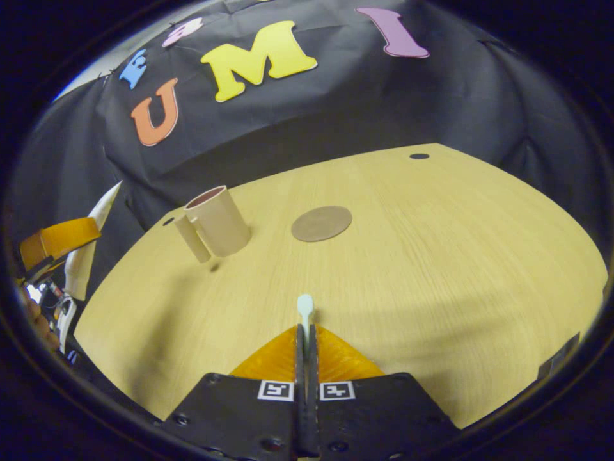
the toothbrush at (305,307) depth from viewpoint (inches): 5.5
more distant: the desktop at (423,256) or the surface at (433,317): desktop at (423,256)
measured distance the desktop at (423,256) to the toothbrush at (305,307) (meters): 0.127
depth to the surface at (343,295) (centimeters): 16.9
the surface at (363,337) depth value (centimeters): 12.8
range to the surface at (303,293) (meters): 0.184
